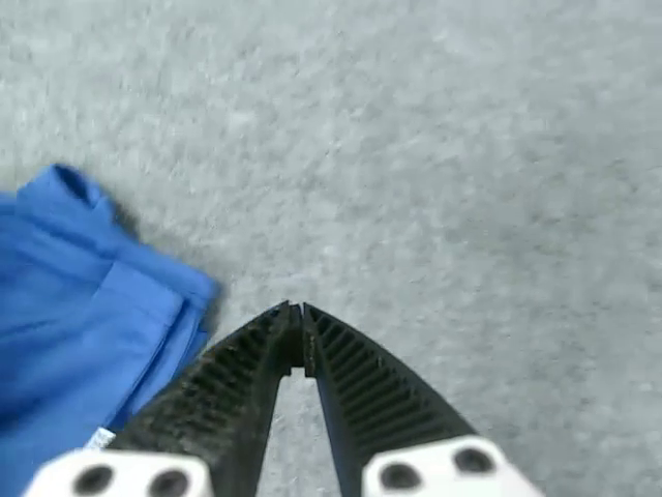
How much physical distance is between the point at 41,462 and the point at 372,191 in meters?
0.23

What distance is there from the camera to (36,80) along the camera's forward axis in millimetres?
275

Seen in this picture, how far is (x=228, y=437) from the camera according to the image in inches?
3.29

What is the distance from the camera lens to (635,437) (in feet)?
0.83

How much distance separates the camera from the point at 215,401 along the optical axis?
9.2 centimetres

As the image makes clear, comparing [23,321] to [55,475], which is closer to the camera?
[55,475]

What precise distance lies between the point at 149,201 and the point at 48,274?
6.5 centimetres

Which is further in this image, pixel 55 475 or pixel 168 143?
pixel 168 143

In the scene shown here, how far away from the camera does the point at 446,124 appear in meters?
0.28

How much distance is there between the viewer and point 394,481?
75 millimetres

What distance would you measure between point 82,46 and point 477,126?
0.24 meters

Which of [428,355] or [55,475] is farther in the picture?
[428,355]

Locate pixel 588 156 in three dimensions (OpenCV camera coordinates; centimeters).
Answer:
(15.3, -5.0, 27.5)

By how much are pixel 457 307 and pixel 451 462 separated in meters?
0.19

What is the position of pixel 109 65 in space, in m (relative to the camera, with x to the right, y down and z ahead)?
(-0.127, -0.103, 0.276)

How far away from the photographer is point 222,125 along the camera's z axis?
10.72 inches

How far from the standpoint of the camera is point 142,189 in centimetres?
26.7

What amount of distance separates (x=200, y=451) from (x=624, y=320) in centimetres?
26.2

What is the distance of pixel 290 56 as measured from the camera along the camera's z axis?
278mm

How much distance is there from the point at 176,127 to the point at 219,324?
0.12 meters

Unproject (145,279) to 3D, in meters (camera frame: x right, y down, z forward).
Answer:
(-0.096, 0.020, 0.252)
